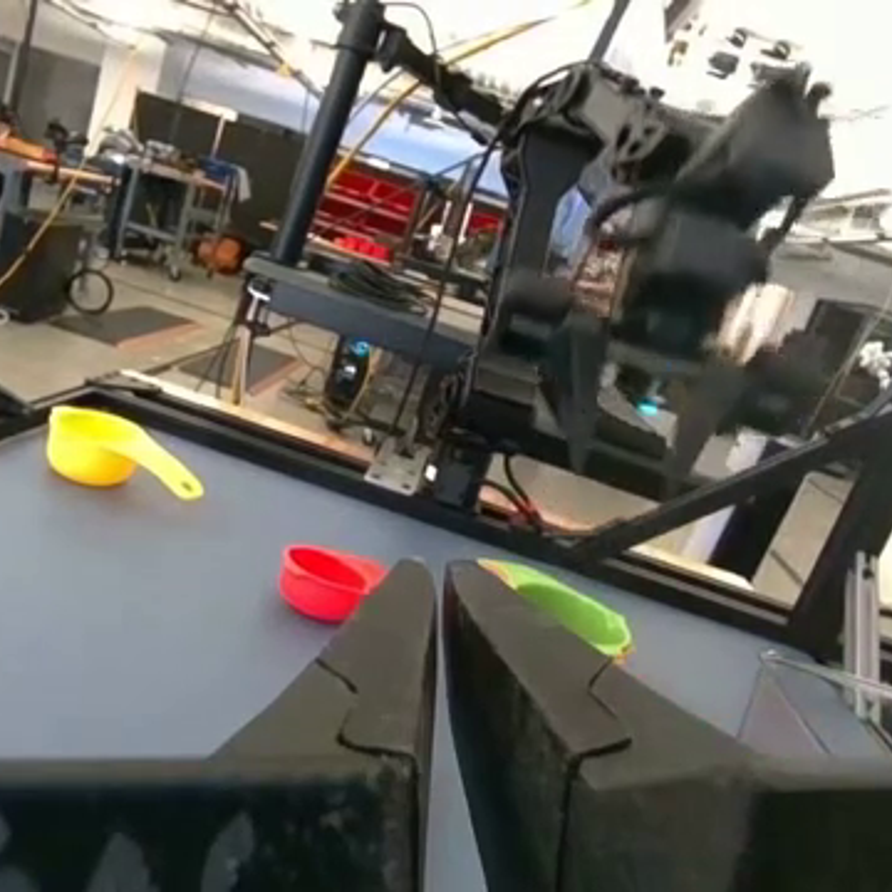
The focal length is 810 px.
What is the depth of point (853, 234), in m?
4.01
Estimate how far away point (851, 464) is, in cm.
71.5
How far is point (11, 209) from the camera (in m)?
4.42
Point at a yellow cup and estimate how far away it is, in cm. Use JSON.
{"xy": [102, 447], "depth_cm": 60.8}
